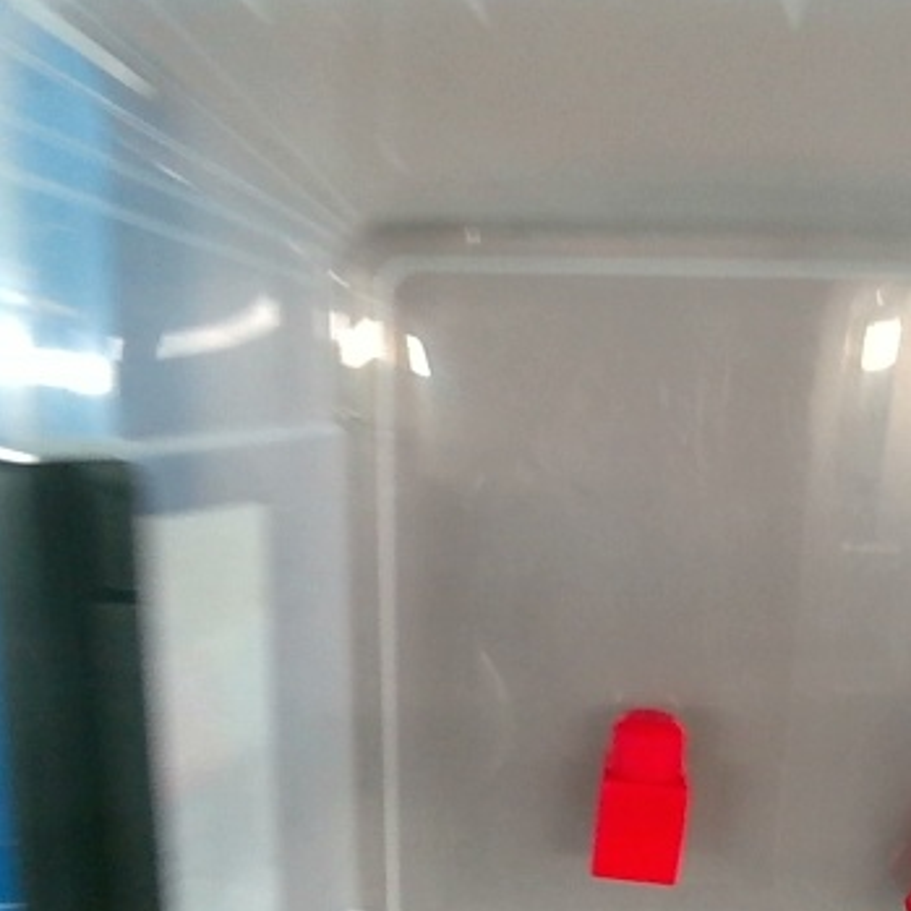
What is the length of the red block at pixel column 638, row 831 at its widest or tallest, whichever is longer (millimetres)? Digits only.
60
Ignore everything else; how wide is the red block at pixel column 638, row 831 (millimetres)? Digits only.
29
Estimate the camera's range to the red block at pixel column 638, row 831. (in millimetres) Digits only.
350
